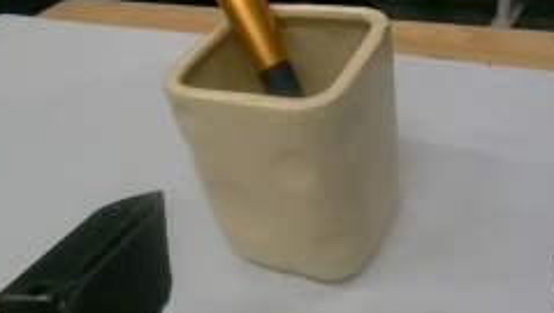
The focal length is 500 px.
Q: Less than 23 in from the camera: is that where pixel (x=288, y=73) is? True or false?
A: true
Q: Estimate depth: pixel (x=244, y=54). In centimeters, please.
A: 25.5 cm
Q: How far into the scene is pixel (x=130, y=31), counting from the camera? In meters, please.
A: 0.551 m
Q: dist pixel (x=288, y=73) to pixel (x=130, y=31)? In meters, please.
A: 0.365 m
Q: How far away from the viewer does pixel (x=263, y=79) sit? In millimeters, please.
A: 236 mm
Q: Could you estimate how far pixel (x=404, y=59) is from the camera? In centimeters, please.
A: 40.5 cm
